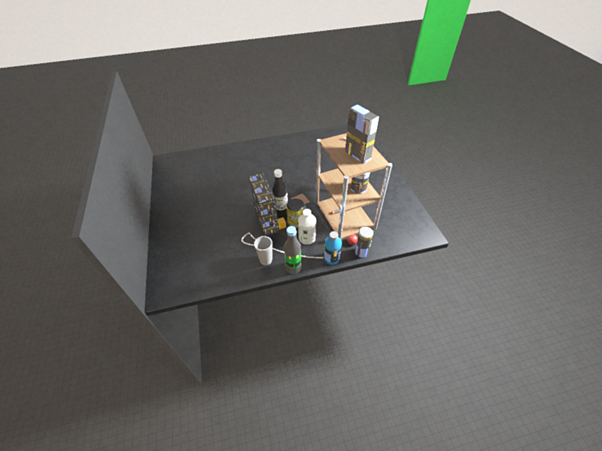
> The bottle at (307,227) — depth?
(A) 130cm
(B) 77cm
A
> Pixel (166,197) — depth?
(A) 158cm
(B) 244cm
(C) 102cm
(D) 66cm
A
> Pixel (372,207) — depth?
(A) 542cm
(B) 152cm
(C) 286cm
B
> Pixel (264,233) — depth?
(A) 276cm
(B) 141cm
B
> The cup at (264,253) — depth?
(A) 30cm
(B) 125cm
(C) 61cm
B
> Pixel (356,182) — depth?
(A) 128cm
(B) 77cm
A
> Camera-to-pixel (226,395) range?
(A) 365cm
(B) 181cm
B
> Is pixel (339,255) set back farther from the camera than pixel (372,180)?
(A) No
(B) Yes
A
